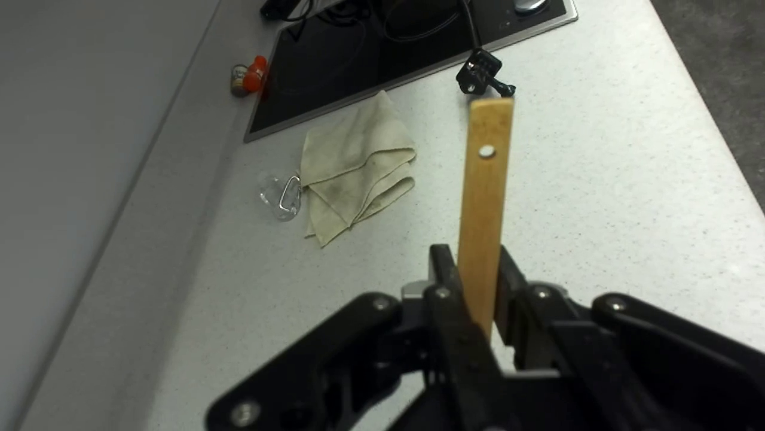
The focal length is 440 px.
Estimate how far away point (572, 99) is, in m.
0.435
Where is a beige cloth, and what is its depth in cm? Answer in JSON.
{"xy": [357, 178], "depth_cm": 51.2}
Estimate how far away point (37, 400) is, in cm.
45.6
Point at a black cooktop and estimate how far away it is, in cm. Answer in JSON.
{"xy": [370, 43], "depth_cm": 67.3}
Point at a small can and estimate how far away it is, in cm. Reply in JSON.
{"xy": [240, 91], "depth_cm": 77.8}
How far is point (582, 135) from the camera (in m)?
0.408
